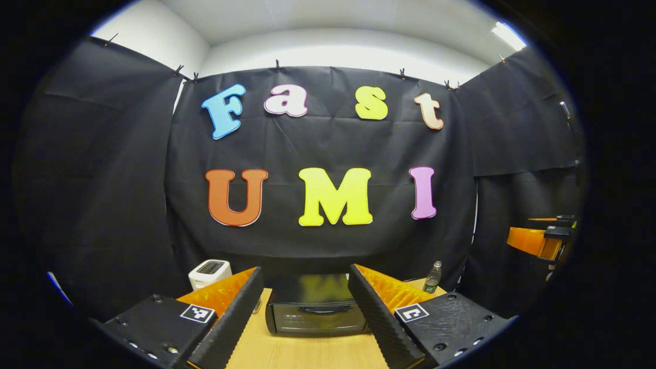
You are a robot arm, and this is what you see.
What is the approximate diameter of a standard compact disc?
A standard compact disc is approximately 12 centimetres in diameter.

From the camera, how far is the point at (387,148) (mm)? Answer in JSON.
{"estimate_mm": 876}

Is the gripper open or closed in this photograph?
The gripper is open, with a clear gap between its two fingers.

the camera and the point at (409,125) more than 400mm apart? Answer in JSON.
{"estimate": true}

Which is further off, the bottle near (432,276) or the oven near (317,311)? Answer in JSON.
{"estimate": "bottle"}

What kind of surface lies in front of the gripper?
It is a light wooden tabletop.

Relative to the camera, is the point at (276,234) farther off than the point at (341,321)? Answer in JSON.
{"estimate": true}

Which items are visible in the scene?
Colourful letters, black curtains, a white toaster, a black oven-like appliance, a bottle and gripper fingers.

